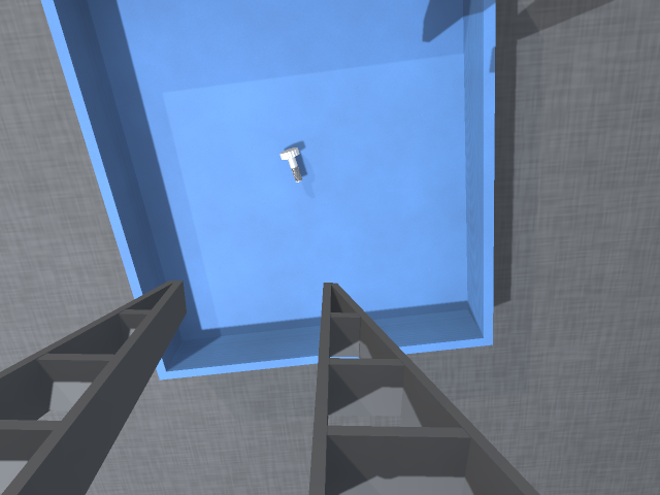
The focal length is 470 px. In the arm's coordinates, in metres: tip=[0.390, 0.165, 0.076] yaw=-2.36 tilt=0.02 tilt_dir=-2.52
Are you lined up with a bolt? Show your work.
Bolt: pixel (292, 162)
Spot straight below the gripper: (294, 167)
Error right in the image ≈ -0.001 m
Error up in the image ≈ 0.004 m
Image right, in the arm's axes = (cos(yaw), sin(yaw)) = (cos(-2.36), sin(-2.36)) = (-0.710, -0.704)
Image up, in the arm's axes = (-sin(yaw), cos(yaw)) = (0.704, -0.710)
Move = error right × image right + error up × image up = -0.001 × (-0.710, -0.704) + 0.004 × (0.704, -0.710) = (0.004, -0.002) m
New position = tip + move = (0.390, 0.165) + (0.004, -0.002) = (0.394, 0.163) m
Distance to move = √(0.004² + (-0.002)²) = 0.004 m
Lined up (within 0.02 m)? 0.004 < 0.02, so yes
